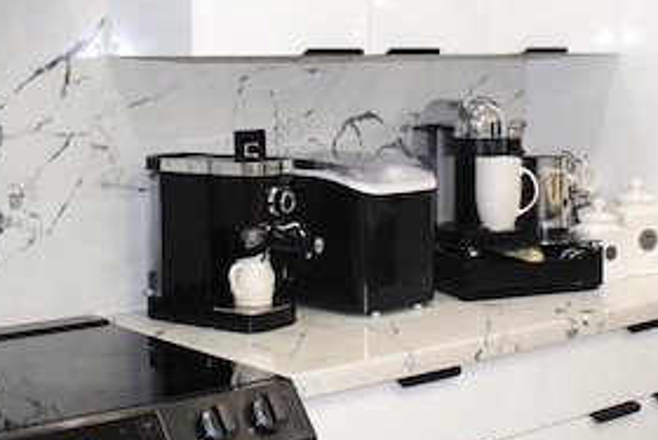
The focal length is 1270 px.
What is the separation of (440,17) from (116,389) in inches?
43.4

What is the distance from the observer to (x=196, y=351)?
2281 mm

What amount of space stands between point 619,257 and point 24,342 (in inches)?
54.2

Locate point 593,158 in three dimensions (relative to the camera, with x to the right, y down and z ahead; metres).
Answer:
(0.66, -0.15, 3.19)

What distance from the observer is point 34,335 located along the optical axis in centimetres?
242

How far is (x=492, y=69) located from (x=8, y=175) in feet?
4.49

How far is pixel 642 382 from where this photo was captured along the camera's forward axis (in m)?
2.75

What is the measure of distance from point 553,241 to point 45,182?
3.67 feet

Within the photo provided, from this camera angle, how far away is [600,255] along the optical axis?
2862 millimetres

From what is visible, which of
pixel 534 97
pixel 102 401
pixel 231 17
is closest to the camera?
pixel 102 401

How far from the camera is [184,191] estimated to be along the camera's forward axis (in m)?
2.46

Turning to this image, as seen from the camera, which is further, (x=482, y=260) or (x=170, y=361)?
(x=482, y=260)

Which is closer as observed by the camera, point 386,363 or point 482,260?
point 386,363

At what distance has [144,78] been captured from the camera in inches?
103

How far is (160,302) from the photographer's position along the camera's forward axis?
255 cm

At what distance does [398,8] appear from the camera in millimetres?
2577

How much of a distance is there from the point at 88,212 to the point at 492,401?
884 millimetres

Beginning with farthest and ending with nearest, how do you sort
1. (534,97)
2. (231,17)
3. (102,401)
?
1. (534,97)
2. (231,17)
3. (102,401)

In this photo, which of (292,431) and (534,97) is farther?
(534,97)

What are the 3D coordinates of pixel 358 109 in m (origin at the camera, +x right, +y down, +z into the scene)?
(0.07, -0.26, 3.02)

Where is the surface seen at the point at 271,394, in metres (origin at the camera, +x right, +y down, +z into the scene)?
(-0.09, 0.28, 2.03)

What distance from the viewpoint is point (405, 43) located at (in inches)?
102

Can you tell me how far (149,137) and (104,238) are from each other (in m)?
0.23
